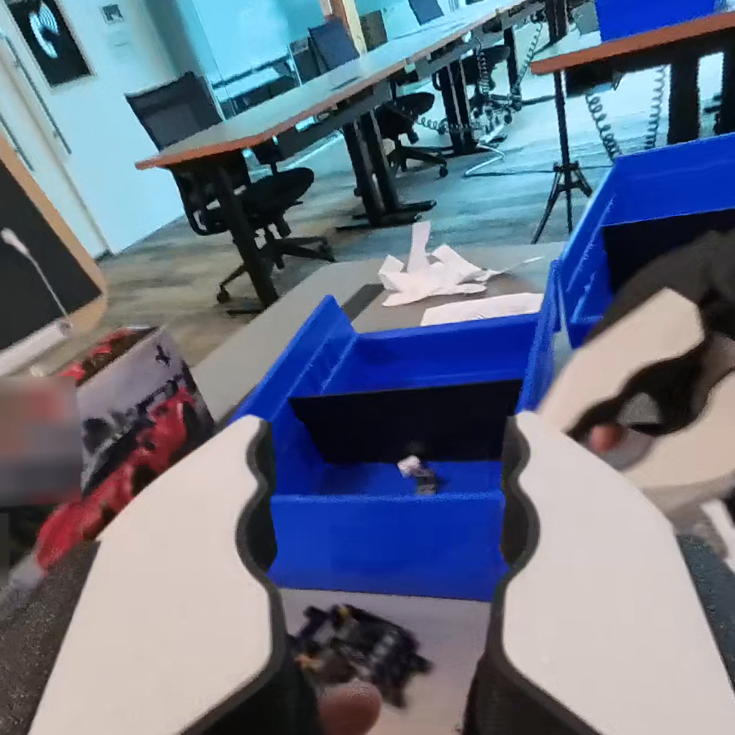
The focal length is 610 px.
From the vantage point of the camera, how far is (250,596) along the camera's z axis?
78 mm

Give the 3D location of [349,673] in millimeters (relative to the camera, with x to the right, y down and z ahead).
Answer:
(-10, 185, 339)

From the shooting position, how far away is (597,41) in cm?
175.3

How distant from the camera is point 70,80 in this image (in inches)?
187.98

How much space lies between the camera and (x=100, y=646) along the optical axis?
72 millimetres

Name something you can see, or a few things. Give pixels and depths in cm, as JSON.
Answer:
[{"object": "blue bin", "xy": [383, 551], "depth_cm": 35.2}, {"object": "dark lego assembly", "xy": [359, 648], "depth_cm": 34.9}]

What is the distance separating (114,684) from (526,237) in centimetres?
287.7

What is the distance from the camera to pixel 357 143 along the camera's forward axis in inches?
137.15

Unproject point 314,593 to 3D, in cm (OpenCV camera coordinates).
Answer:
(-3.6, 16.2, 40.8)

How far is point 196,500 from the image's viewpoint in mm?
99

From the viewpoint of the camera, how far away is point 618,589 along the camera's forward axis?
0.077 m

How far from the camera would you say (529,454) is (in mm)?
109
